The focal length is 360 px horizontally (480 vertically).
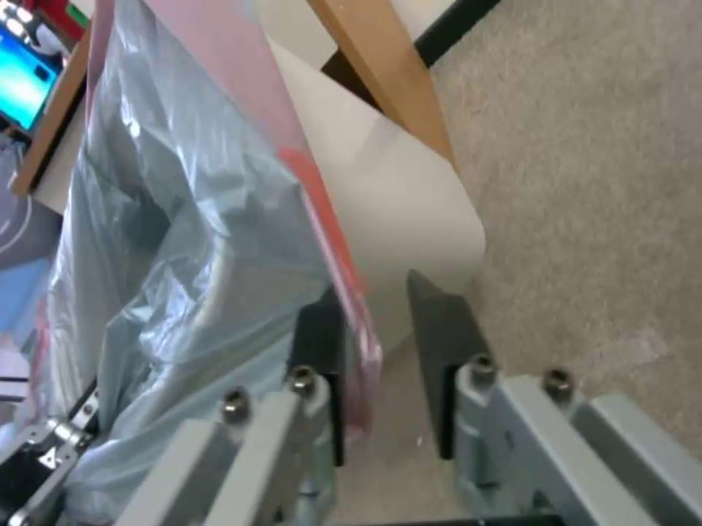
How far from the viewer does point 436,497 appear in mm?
381

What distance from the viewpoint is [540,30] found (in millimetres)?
518

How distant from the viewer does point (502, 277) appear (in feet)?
1.464

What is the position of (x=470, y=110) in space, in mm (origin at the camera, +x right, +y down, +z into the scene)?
(191, -183, 567)

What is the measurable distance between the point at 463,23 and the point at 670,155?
0.377m

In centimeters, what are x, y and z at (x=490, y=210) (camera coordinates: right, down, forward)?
(19.2, -5.5, 48.9)

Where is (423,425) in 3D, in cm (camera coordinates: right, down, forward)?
(8.7, 14.5, 42.5)

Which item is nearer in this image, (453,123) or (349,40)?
(349,40)

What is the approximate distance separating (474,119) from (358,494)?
443 mm

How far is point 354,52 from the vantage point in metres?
0.345

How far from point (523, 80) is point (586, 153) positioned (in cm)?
13.9

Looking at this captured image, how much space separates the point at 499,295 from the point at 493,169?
145 mm

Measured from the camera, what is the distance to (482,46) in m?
0.586

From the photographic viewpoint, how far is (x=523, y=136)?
48.3cm

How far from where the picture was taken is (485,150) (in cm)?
52.2

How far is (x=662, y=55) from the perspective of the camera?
393 millimetres

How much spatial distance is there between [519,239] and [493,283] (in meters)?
0.052

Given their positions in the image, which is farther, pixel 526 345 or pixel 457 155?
pixel 457 155

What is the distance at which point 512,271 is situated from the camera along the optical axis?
440 mm

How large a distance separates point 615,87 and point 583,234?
145 mm
